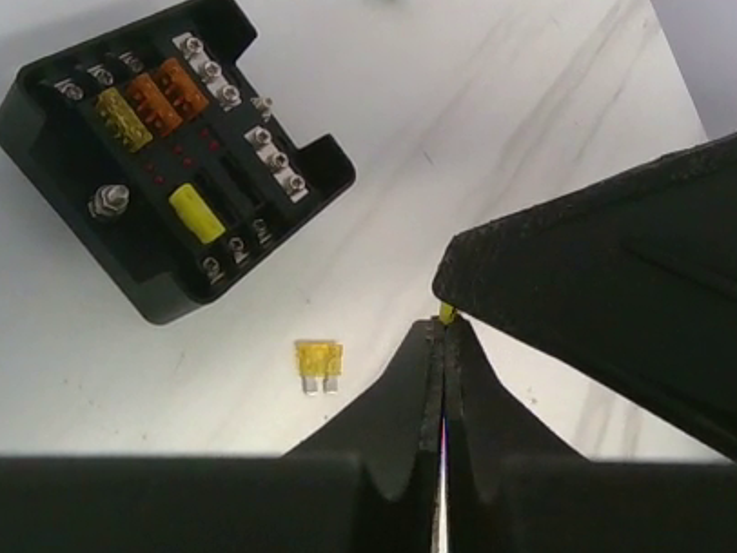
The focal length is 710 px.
The distance between the lens and point 618,178 is 119 millimetres.
Behind point 460,436, at a greater camera distance, sits point 171,396, by 153 millimetres.
The camera sees point 22,109 at a depth of 207 millimetres.
Of the two, point 491,238 and point 122,98, the one nearest the camera is point 491,238.
The distance from the camera to point 58,390 comes out to 219 millimetres.
The straight-line distance between point 618,178 and point 122,98 is 159 millimetres.
